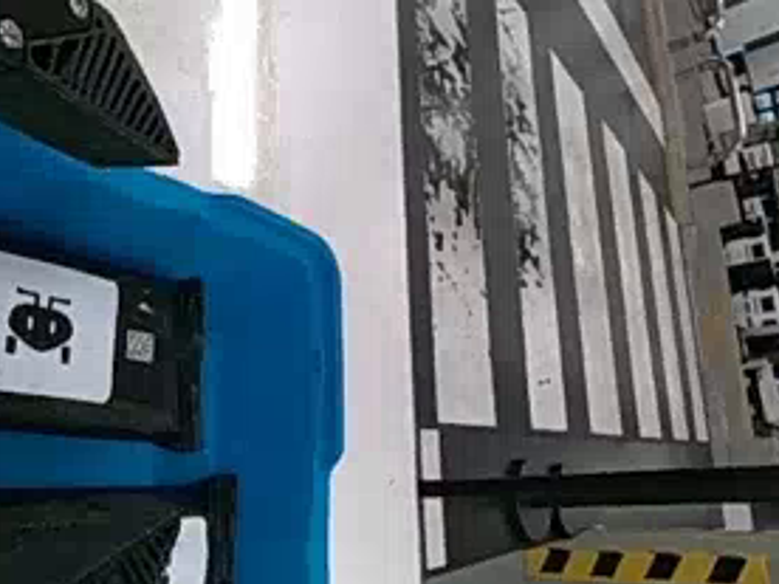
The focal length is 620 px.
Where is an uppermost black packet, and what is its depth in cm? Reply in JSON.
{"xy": [148, 410], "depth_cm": 28.0}
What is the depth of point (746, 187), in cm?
670.8
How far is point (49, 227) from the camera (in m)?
0.264
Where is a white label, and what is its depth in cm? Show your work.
Location: (32, 311)
Edges: (23, 394), (40, 262)
Apparent span = √((40 − 23)² + (394 − 262)²) = 133 px
True span ≈ 5.4 cm
Distance from the camera = focal length × true span / apparent span = 620 × 5.4 / 133 = 25.2 cm
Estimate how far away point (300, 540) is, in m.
0.304
